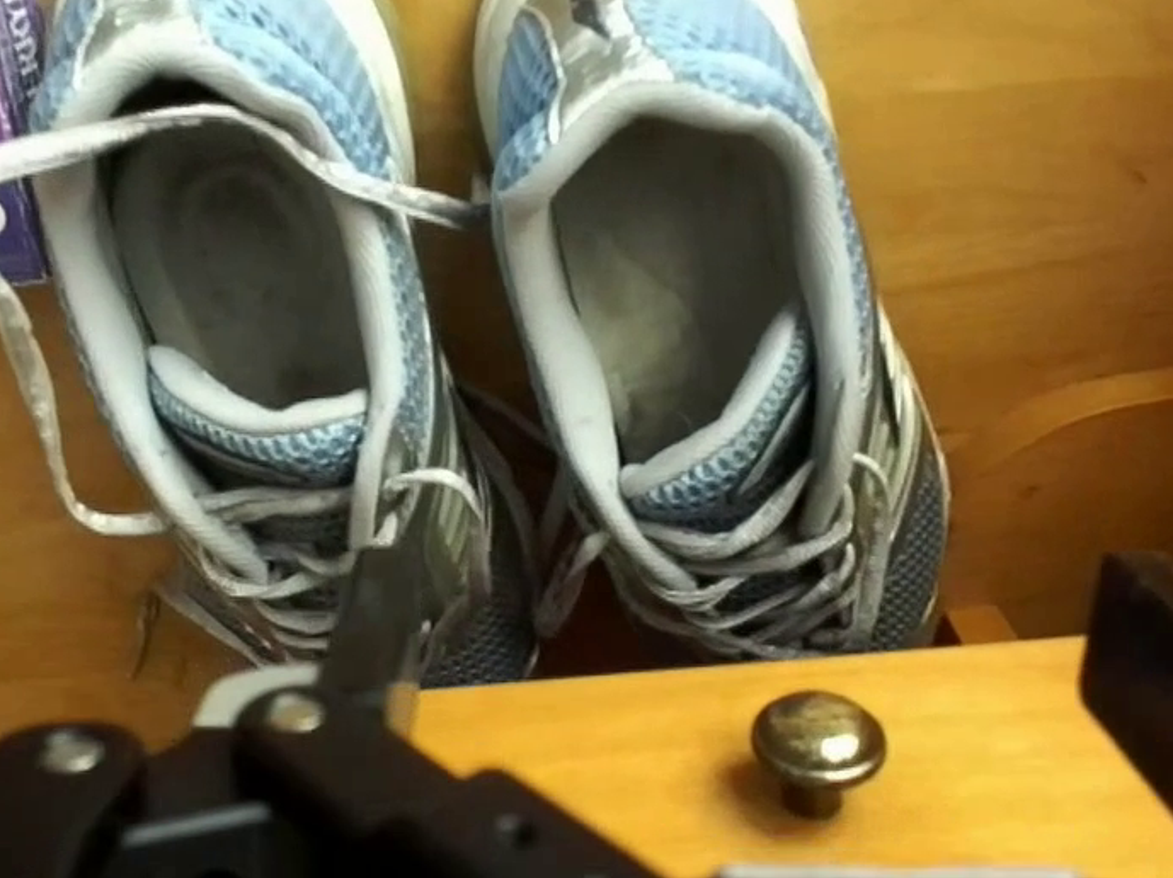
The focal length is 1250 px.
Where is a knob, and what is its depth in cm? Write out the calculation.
Position in the image: (816, 734)
Edges: (771, 703), (853, 785)
Apparent size = sqrt((853 - 771)**2 + (785 - 703)**2) = 116 px
Real size ~ 1.9 cm
Depth = focal length * real size / apparent size = 1250 * 1.9 / 116 = 20.5 cm
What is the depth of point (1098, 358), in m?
0.391
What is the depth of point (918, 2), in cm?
33.1
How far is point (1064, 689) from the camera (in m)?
0.244
